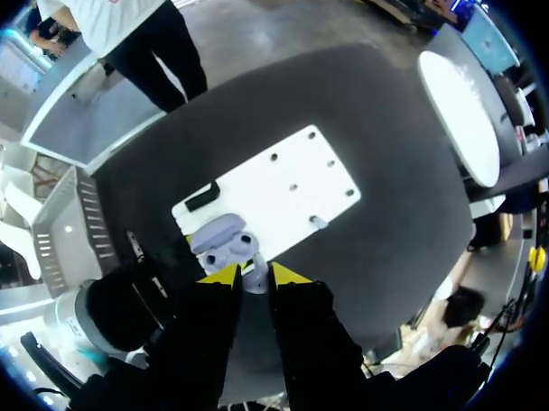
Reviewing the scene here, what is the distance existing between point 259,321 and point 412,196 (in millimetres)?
382

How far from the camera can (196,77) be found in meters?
0.664

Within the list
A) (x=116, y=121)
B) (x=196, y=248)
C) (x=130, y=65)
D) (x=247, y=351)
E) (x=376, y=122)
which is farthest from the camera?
(x=116, y=121)

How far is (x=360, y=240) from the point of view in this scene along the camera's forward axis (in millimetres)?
312

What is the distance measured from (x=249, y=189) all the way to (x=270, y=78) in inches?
9.43

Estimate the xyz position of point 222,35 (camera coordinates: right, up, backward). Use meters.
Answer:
(-0.426, 1.478, -1.120)

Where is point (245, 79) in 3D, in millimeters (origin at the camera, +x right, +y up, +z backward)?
(-57, 260, -330)

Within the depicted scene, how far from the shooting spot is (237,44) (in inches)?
43.81

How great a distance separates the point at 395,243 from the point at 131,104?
1.735m

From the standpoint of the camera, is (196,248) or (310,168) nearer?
(196,248)

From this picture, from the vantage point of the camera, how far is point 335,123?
1.078 feet

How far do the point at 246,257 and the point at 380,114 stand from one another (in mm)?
394

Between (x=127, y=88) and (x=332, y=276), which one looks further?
(x=127, y=88)

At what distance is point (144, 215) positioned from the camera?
296 millimetres

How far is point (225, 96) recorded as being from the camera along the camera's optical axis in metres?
0.325

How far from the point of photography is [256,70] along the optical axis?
1.093 feet

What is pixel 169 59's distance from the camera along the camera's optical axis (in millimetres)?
493
